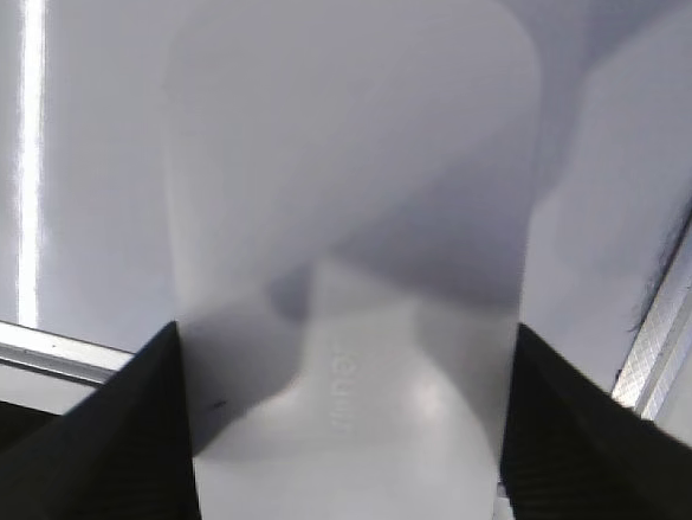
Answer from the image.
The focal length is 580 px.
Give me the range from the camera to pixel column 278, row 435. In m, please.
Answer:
0.114 meters
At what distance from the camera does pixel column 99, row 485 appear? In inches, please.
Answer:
2.9 inches
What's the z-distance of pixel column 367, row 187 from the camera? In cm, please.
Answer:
9.6 centimeters
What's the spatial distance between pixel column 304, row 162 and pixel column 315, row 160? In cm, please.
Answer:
0.2 centimeters
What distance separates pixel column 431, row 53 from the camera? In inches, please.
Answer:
3.5 inches
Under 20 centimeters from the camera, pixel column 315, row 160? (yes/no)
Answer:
Yes
